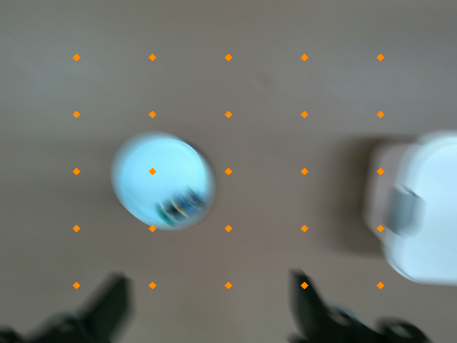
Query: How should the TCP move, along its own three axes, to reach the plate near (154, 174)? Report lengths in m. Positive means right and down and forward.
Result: [-0.145, -0.027, 0.402]
